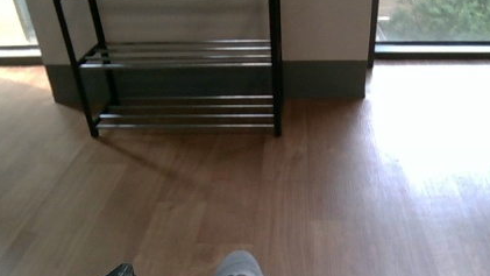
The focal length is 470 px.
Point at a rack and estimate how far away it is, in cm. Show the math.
Pixel: (121, 61)
Opposite edges: (56, 14), (278, 13)
Apparent size = √((278 − 56)² + (14 − 13)²) = 222 px
True size ≈ 56.7 cm
Distance = focal length × true size ÷ apparent size = 470 × 56.7 ÷ 222 = 120.0 cm
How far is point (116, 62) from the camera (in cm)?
132.7
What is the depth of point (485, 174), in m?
1.057
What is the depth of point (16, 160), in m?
1.141
